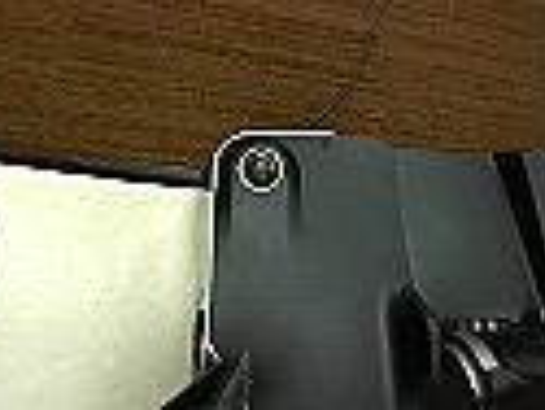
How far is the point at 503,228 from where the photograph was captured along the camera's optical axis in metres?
0.531

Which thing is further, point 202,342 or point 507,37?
point 507,37

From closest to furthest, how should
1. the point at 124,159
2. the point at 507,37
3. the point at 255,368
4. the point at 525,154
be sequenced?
the point at 255,368
the point at 525,154
the point at 124,159
the point at 507,37

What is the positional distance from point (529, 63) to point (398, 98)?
360 mm

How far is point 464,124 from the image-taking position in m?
0.861

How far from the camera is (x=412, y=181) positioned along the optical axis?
0.538 meters

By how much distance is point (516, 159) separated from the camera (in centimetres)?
54.6

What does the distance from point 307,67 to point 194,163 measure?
0.314 m

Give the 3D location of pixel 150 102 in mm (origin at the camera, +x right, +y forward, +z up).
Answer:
(-225, 756, 191)

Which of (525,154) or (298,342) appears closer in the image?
(298,342)

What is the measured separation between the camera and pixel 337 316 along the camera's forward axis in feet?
1.449

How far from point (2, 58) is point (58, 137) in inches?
7.12

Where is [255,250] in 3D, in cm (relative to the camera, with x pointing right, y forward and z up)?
(-1.9, 46.2, -5.3)

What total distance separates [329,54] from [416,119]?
23.6 cm

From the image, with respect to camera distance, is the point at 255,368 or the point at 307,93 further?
the point at 307,93

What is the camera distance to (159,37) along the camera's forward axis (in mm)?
797

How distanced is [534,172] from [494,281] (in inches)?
6.66

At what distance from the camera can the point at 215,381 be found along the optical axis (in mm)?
104

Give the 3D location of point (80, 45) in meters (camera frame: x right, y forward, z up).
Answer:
(-0.350, 0.757, 0.293)

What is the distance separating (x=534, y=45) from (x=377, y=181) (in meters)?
0.769

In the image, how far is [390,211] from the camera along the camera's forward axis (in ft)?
1.604

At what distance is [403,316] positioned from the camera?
44.4 cm

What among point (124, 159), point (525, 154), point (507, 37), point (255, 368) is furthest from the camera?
point (507, 37)
